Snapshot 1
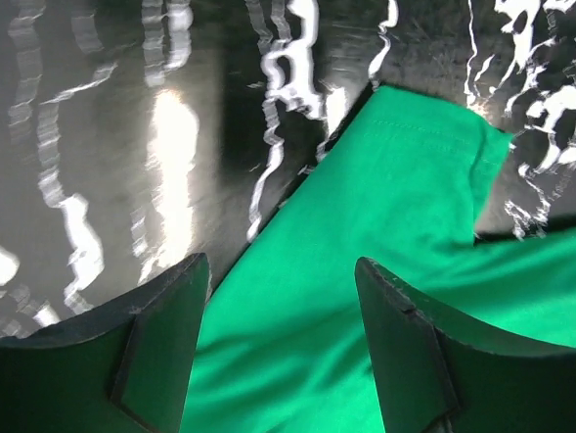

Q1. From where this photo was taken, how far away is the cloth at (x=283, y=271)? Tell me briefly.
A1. Roughly 0.209 m from the viewpoint.

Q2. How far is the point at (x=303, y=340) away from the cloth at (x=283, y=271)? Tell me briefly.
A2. ~0.043 m

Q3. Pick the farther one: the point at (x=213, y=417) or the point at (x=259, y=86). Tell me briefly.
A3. The farther one is the point at (x=213, y=417).

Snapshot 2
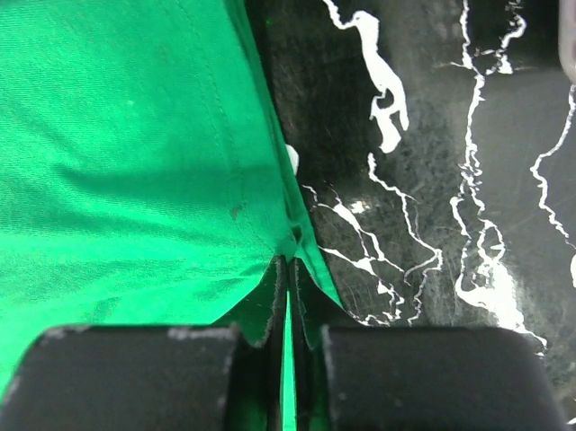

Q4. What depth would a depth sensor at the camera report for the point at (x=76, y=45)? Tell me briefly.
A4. Roughly 0.115 m.

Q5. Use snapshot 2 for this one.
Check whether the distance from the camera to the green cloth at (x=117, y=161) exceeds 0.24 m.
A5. No.

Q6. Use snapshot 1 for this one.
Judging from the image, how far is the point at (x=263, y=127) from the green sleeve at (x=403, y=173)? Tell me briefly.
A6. About 0.073 m.

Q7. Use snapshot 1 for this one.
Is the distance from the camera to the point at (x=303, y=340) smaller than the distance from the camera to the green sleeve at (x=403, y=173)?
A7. No.

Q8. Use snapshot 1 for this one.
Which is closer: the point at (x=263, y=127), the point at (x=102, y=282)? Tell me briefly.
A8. The point at (x=263, y=127) is closer.

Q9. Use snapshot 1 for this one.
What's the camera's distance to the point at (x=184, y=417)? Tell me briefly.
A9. About 0.225 m.

